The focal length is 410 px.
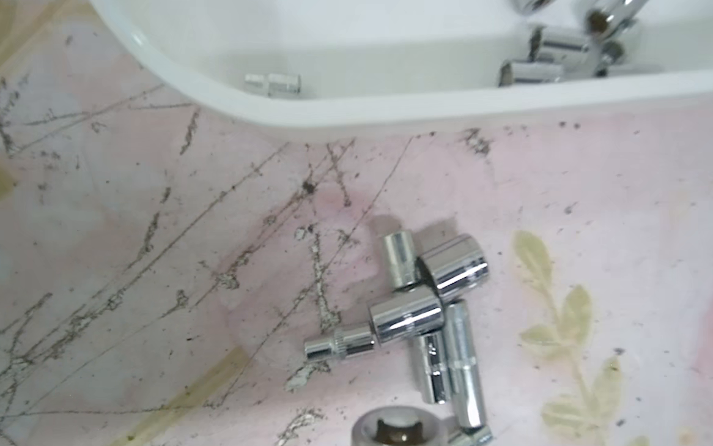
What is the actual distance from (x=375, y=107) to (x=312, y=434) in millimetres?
118

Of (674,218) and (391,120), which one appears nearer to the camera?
(391,120)

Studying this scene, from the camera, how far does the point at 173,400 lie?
15.5 centimetres

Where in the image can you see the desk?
[71,406]

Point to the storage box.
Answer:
(389,110)

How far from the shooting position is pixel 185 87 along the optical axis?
0.097m

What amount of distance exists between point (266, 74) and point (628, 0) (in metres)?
0.143

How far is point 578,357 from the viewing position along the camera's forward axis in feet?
0.531

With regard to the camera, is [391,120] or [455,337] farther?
[455,337]

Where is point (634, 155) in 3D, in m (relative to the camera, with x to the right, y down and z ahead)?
(0.121, -0.027, 0.170)

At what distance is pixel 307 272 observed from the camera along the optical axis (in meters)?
0.161

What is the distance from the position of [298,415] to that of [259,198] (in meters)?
0.079

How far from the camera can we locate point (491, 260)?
0.536 ft

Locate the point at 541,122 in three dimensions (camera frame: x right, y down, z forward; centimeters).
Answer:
(7.8, -3.9, 16.8)

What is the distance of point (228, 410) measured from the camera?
156mm

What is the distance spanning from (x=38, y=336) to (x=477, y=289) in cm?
16.2

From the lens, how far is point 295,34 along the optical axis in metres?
0.162

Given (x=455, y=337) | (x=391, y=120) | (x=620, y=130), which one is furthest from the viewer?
(x=620, y=130)

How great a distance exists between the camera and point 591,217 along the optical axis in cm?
16.7
